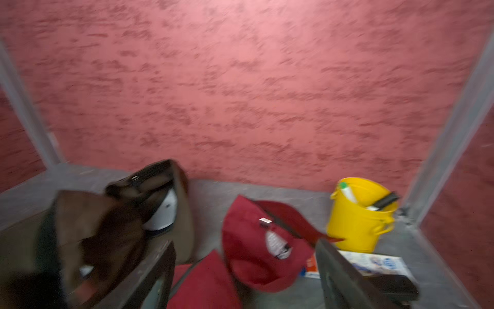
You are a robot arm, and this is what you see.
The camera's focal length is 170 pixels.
The distance from the gripper fingertips to the red caps located at (256, 248) is what in mm? Leave out the unit.
291

Tell me the along-axis distance from the gripper's tips to the white box located at (374, 263). Measure in mm. Leave out the unit.
142

The white box located at (374, 263): how far above or below the gripper axis, as the wrist camera sees it in mm?
231 down

I need to line up with the white box located at (374, 263). How far sideways in mm?
242 right

